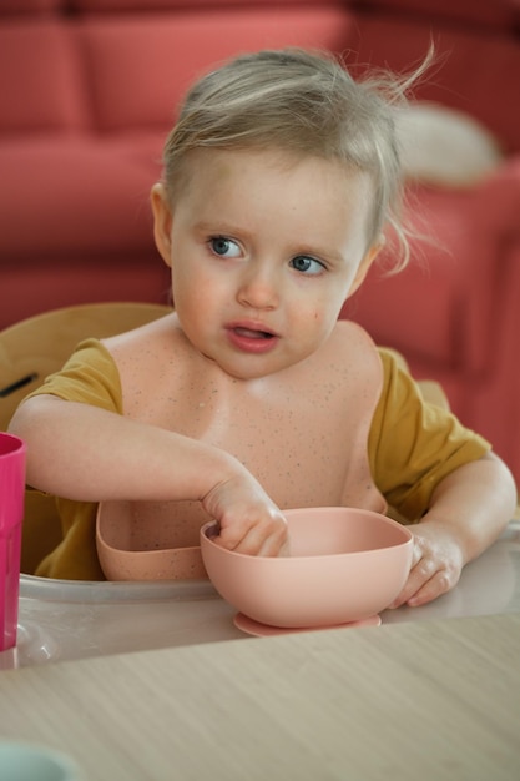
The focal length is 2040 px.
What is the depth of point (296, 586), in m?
0.896
